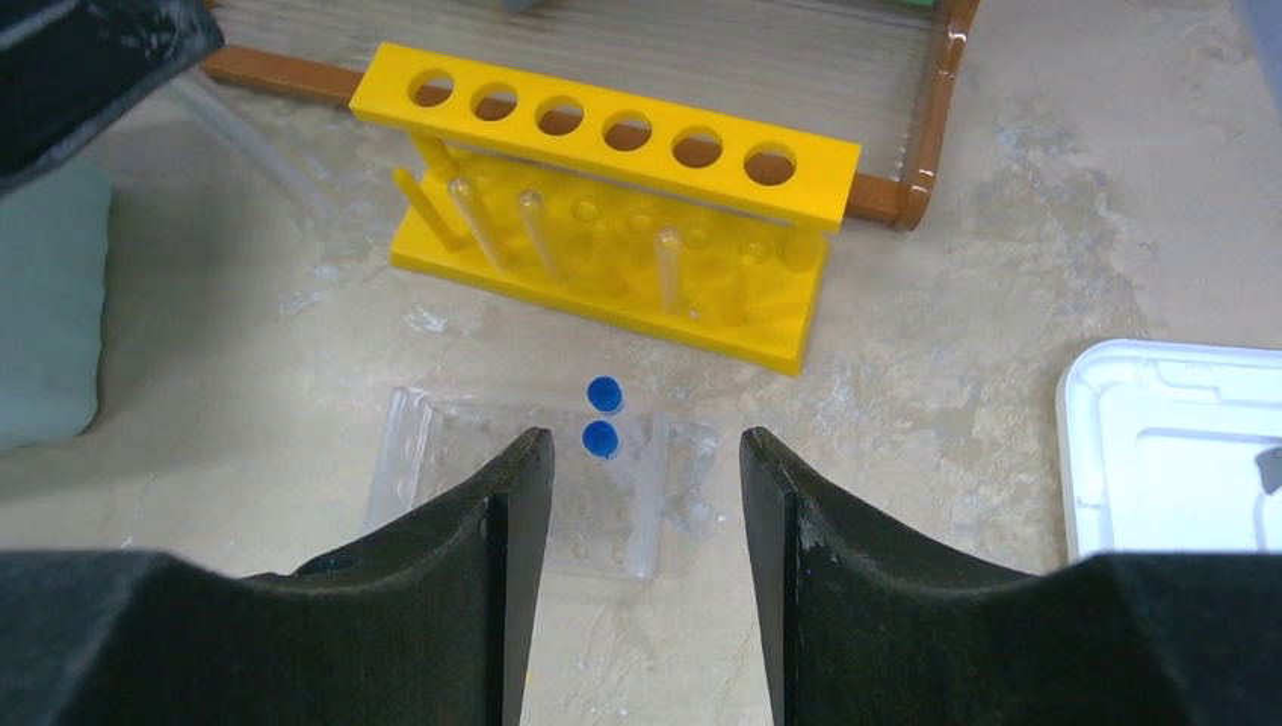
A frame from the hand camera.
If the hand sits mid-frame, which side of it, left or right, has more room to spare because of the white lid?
Left
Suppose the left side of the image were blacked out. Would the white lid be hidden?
No
